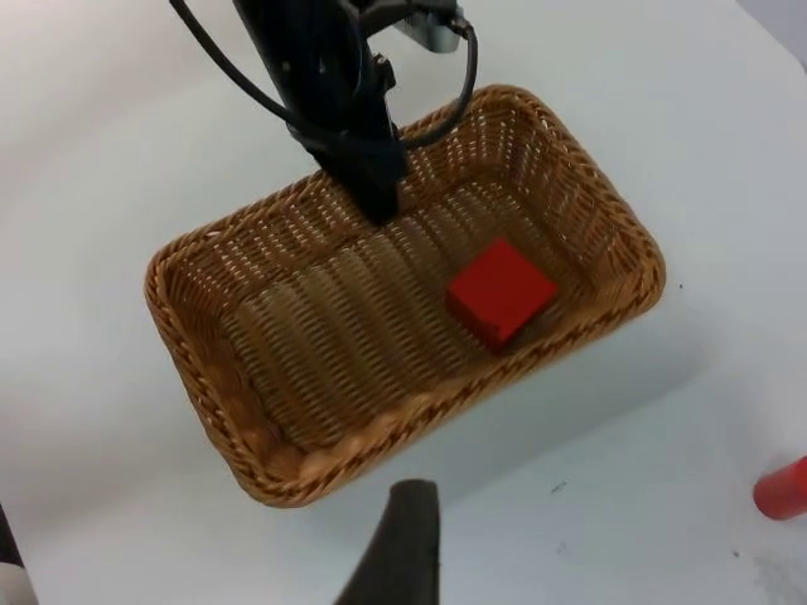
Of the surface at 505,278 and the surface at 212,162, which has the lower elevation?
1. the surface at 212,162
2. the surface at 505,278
1
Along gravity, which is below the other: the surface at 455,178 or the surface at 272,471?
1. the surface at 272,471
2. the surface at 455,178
2
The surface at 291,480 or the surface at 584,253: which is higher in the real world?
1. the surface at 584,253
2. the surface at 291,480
2
